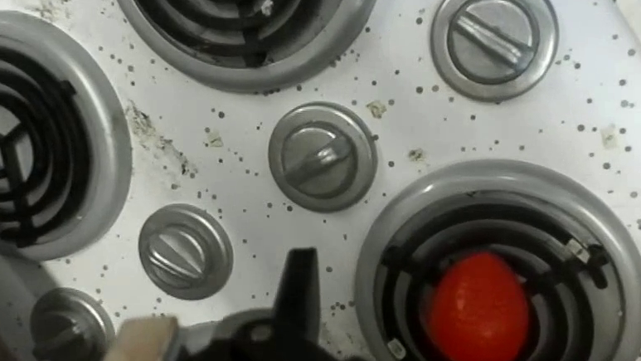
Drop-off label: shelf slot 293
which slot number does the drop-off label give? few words Shelf slot 293
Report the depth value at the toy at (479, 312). 25.4 cm
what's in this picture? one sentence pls A speckled white stovetop with dark coil burners and grey knobs, with a rounded red object sitting on the lower-right burner.
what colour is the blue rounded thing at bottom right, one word Red
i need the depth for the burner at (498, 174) 26.7 cm
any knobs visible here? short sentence Yes, there are knobs in view.
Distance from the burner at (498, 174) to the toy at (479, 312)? 6.2 cm
